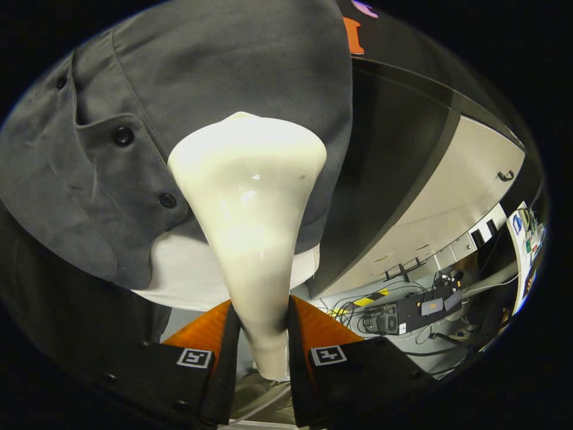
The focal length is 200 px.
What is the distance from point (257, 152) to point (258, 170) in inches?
0.48

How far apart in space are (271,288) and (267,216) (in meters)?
0.052

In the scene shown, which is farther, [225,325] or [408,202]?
[408,202]

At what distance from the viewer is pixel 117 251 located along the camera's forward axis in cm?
17.1

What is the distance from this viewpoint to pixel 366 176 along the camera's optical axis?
18.1 cm

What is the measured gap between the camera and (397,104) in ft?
0.312

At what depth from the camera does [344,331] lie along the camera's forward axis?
0.087 m

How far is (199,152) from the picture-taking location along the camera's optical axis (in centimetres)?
10.7

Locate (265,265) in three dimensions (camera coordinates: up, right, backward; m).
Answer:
(-0.035, -0.012, -0.114)

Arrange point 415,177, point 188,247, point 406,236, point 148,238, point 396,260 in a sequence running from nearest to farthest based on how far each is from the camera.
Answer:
point 415,177, point 148,238, point 188,247, point 406,236, point 396,260

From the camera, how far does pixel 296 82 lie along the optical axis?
0.322 feet

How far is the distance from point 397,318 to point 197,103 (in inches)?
48.03

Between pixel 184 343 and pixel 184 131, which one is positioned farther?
pixel 184 131

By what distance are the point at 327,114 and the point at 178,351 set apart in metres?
0.180

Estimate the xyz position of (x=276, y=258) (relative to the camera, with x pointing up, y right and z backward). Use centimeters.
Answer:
(-3.0, -0.6, -11.7)

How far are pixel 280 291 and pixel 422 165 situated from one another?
139 mm

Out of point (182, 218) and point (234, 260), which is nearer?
point (234, 260)

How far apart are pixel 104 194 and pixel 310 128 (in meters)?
0.186

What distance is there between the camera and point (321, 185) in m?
0.175

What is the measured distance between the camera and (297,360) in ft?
0.206

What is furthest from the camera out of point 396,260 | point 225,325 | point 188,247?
point 396,260

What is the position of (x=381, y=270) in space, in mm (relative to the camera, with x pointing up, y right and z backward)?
(-180, 283, -507)

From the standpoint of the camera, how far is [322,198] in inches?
7.41
